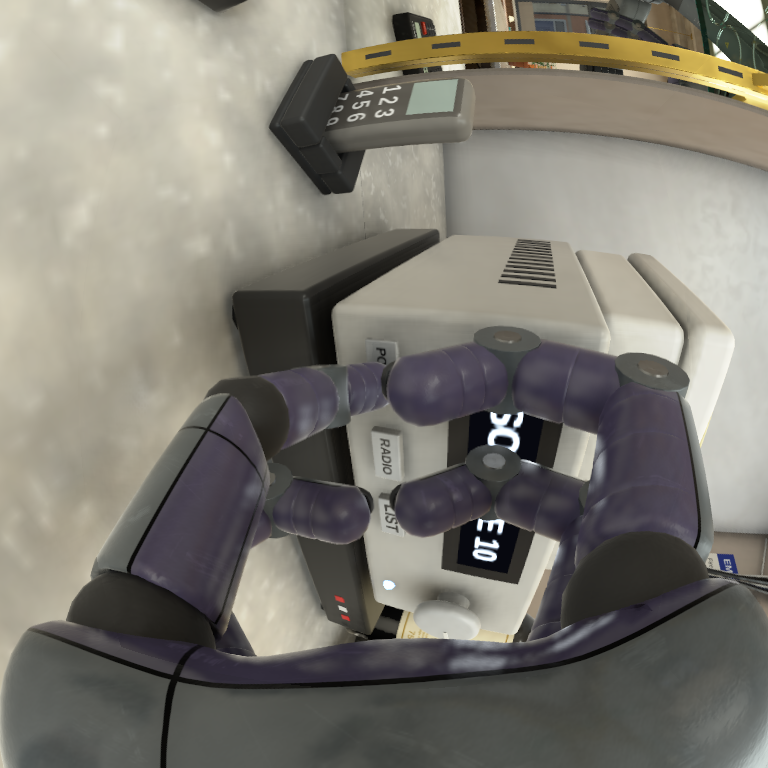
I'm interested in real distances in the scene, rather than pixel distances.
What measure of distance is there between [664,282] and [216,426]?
0.25 meters

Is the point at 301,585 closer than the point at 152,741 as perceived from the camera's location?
No

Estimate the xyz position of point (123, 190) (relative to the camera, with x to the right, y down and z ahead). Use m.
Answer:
(-0.097, -0.072, 0.110)

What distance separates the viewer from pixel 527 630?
0.31 m

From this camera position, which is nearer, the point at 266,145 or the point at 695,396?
the point at 695,396

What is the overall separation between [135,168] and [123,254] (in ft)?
0.11

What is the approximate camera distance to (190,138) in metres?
0.13

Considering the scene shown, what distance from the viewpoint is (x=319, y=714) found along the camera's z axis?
22 millimetres

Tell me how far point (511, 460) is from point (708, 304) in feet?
1.81

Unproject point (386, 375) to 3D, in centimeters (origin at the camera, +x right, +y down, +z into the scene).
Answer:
(0.1, -0.2, 10.2)

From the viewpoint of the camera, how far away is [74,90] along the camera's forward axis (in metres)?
0.08

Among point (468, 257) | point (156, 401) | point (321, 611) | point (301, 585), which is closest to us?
point (156, 401)

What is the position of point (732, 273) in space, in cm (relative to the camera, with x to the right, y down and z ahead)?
(50.8, -16.1, 38.9)

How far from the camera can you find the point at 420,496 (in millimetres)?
115

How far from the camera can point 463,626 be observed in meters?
0.20

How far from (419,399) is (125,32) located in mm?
177

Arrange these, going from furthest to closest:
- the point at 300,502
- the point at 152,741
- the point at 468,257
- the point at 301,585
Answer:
the point at 301,585
the point at 468,257
the point at 300,502
the point at 152,741

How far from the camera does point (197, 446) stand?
0.211 feet

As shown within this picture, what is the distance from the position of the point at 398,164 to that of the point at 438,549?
1.128 ft

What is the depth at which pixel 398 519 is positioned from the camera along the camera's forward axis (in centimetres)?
11.7

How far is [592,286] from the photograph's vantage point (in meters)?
0.20

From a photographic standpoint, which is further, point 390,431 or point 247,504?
point 390,431

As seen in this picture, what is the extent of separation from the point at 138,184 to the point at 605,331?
0.598 feet
